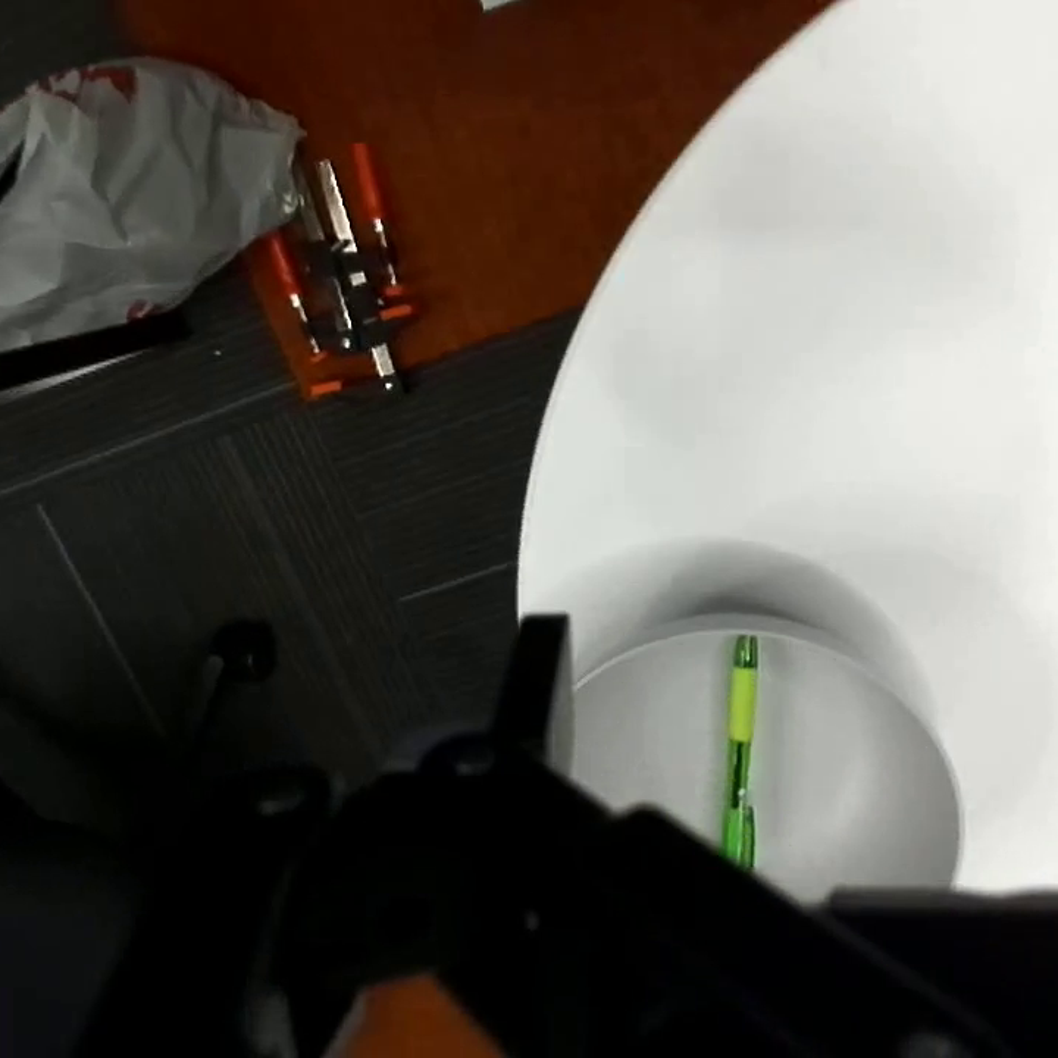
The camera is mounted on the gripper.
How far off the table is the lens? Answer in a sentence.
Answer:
The camera is 41.6 cm above the table.
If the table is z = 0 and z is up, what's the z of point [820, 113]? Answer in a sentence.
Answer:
Point [820, 113] is 0.0 cm above the table.
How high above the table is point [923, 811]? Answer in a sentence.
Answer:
Measured up from the table, point [923, 811] is at 4.2 cm.
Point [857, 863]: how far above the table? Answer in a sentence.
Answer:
Relative to the table, the height of point [857, 863] is 2.1 cm.
